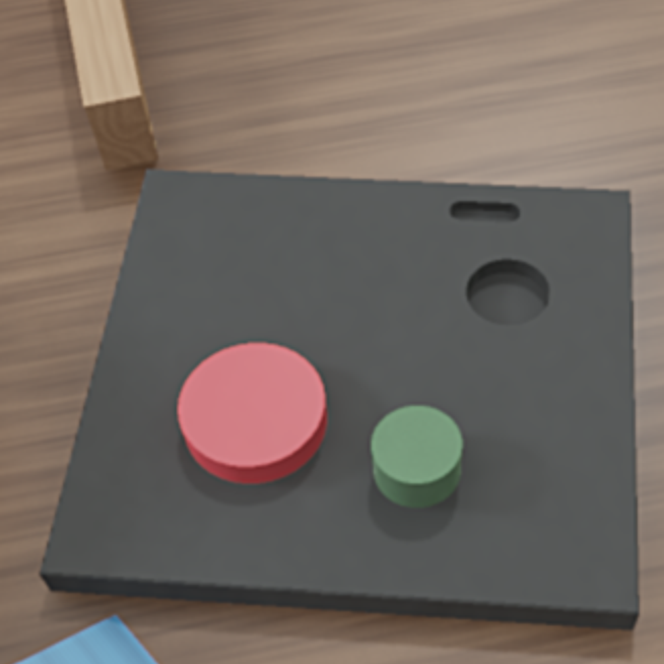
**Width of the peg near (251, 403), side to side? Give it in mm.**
About 32 millimetres

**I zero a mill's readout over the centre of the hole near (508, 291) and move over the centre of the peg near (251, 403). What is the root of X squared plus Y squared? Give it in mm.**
About 69 millimetres

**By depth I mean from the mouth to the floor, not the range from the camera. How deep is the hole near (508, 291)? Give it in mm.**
About 5 millimetres

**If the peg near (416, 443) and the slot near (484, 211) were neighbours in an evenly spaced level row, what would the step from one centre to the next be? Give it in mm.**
About 77 millimetres

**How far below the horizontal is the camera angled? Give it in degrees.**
About 53°

